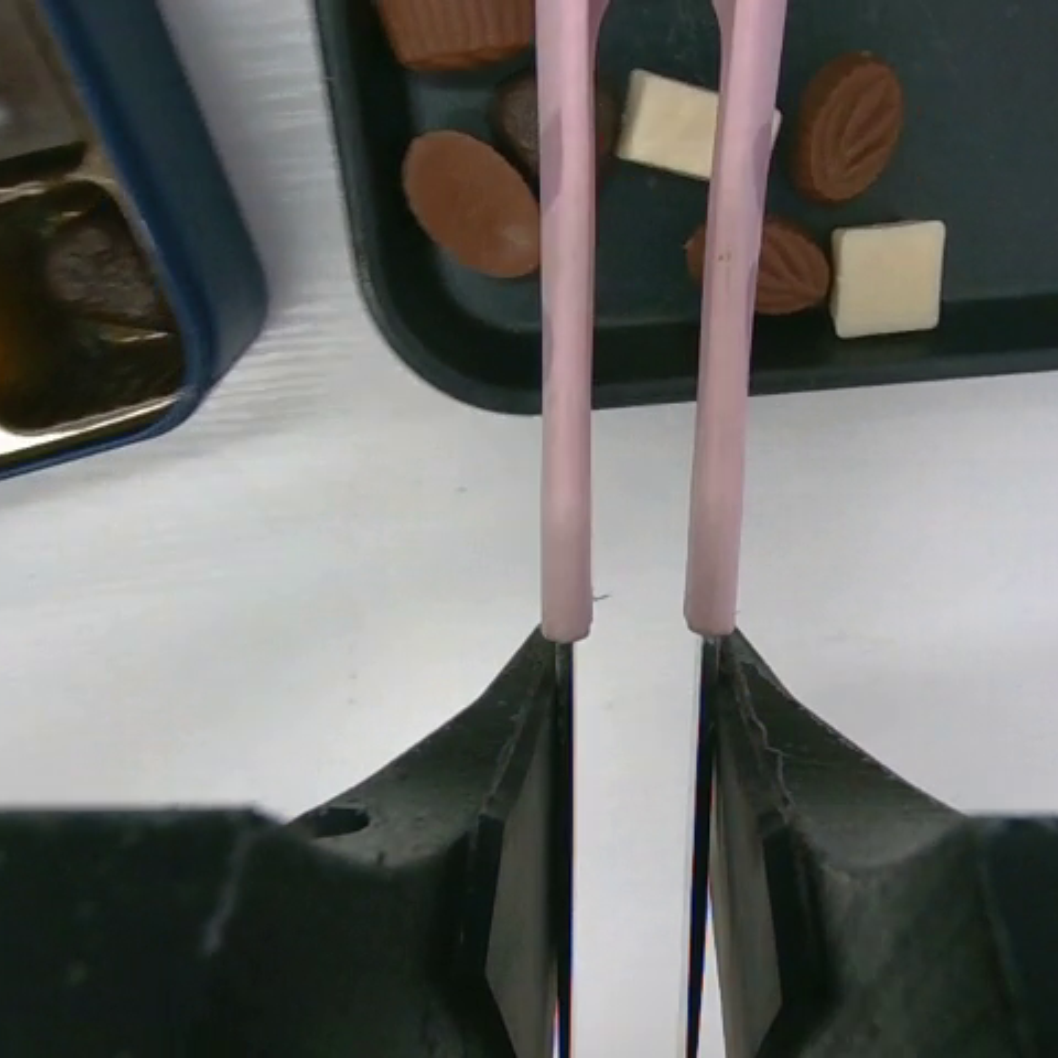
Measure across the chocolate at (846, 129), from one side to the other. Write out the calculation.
Actual size ≈ 2.5 cm
Edge pixels: (798, 112), (895, 147)
Apparent size = √((895 - 798)² + (147 - 112)²) = 103 px
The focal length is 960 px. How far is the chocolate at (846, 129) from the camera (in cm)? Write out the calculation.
Distance = focal length · actual size / apparent size = 960 · 2.5 / 103 = 23.3 cm
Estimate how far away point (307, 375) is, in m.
0.243
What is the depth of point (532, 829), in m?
0.091
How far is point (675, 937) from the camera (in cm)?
35.0
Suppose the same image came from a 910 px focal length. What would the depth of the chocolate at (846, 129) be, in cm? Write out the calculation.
Distance = focal length · actual size / apparent size = 910 · 2.5 / 103 = 22.1 cm
